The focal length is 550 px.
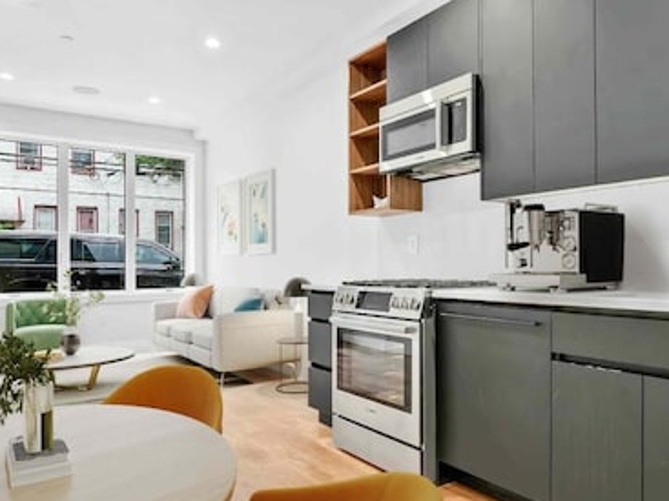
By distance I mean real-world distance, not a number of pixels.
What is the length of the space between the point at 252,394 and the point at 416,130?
2.67 metres

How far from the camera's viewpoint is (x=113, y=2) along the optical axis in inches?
157

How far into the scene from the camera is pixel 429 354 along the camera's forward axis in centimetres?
268

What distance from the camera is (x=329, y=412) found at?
3.70 metres

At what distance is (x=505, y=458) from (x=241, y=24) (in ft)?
11.6

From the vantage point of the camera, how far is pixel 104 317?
6.83 m

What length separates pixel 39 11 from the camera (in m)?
4.17

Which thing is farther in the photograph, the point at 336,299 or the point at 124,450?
the point at 336,299

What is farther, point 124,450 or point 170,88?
point 170,88

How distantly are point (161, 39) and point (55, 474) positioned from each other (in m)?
4.09

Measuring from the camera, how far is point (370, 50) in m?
3.96

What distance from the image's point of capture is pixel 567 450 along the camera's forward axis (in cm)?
205

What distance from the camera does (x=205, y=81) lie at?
5587 millimetres

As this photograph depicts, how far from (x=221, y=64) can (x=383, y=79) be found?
1.74 meters

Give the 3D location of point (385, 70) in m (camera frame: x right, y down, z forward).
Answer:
(0.38, -1.29, 4.01)

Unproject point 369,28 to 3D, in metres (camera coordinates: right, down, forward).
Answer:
(0.27, -1.64, 4.16)

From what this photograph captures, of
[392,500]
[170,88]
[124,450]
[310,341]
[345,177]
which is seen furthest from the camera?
[170,88]

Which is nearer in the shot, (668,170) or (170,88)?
(668,170)

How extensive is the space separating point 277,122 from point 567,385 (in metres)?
4.33

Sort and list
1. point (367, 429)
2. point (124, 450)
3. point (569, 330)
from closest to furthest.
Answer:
point (124, 450)
point (569, 330)
point (367, 429)

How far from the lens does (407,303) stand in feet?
9.13

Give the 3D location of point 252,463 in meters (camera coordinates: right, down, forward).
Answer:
(-0.45, 1.20, 3.07)

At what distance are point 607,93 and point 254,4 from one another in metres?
2.56
